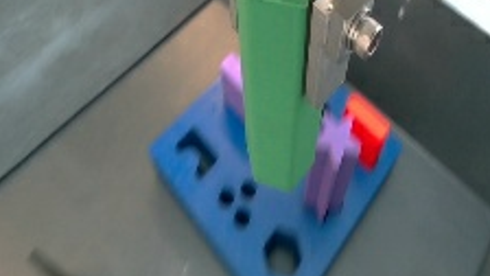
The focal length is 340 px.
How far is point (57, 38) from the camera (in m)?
0.48
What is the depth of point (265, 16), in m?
0.12
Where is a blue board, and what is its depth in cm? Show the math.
Position in the image: (324, 261)
Edge pixels: (169, 130), (344, 242)
Apparent size = sqrt((344 - 169)^2 + (242 - 130)^2) = 208 px
Physical size ≈ 23.6 cm
Depth = focal length * physical size / apparent size = 340 * 23.6 / 208 = 38.6 cm
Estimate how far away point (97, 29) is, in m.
0.51
